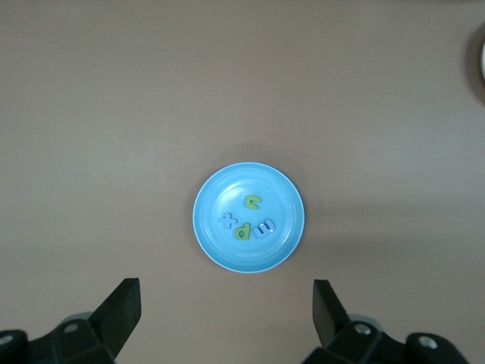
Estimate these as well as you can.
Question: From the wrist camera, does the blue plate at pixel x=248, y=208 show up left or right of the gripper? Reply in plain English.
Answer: The lateral correction needed for the blue plate at pixel x=248, y=208 is to the right.

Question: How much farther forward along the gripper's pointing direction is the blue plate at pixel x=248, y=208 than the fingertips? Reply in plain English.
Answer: The forward distance from the fingertips along the approach axis to the blue plate at pixel x=248, y=208 is 0.383 m.

